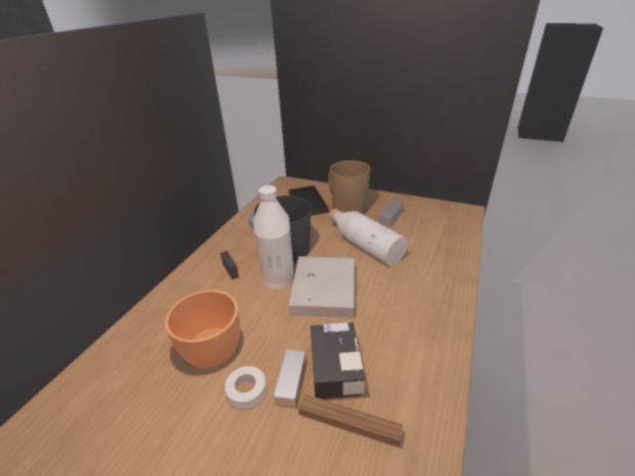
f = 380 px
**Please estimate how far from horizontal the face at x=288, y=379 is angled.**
0°

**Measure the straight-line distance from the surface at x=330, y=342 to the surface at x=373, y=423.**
5.1in

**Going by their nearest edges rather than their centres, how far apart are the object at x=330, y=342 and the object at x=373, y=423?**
0.2in

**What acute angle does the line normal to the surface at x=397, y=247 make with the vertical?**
89°

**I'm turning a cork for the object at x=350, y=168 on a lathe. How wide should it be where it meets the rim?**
3.6in

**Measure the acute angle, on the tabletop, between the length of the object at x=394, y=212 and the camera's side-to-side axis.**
59°

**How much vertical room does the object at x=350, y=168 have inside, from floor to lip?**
4.7in

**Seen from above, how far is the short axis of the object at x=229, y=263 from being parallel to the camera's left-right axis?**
29°

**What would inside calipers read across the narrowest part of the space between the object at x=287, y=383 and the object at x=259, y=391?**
0.7in

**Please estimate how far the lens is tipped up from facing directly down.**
55°

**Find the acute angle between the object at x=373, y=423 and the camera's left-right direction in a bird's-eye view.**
20°

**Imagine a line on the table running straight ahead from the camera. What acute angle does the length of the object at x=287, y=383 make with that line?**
10°

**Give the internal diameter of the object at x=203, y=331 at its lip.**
4.1in

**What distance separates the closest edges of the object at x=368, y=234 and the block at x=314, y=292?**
1.7in

